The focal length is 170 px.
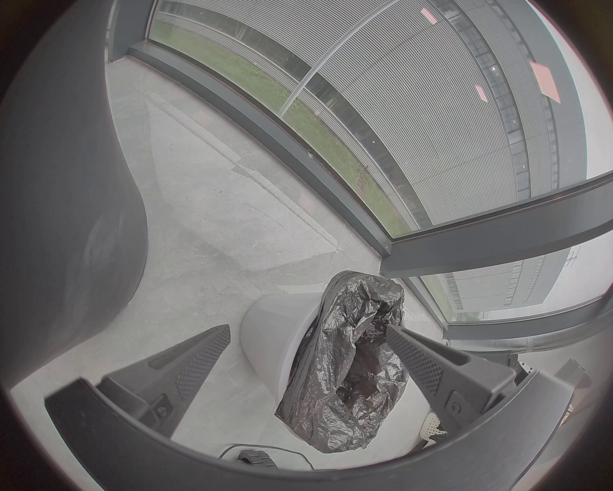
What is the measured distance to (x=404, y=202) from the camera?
54.1 centimetres

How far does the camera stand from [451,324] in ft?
4.134

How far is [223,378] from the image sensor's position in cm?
27.5

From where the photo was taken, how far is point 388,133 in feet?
1.236

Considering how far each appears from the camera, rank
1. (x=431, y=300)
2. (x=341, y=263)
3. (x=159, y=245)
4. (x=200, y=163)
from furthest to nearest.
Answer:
(x=431, y=300) → (x=341, y=263) → (x=200, y=163) → (x=159, y=245)

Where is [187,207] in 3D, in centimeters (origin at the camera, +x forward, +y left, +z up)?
(30.9, 25.8, 8.4)

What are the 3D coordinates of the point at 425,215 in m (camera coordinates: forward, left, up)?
(0.541, -0.451, 0.117)

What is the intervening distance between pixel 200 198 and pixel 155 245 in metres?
0.141

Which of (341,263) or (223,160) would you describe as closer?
(223,160)

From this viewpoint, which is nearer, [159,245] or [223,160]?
[159,245]

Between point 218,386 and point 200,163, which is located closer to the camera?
point 218,386

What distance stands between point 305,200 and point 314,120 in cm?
25.0

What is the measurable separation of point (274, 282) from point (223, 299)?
0.127 m

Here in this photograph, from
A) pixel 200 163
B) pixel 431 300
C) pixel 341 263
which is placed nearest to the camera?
pixel 200 163

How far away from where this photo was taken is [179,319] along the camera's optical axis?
0.845 ft

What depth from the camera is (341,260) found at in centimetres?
55.5

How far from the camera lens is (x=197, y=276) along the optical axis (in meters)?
0.298

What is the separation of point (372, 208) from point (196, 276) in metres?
0.621

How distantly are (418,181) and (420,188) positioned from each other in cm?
2.7

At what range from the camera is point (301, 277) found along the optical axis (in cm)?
44.8

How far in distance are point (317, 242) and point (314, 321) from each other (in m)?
0.365

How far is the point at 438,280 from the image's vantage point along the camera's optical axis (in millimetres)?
807

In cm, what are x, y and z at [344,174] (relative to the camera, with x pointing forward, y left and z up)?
(54.7, -13.4, 25.1)
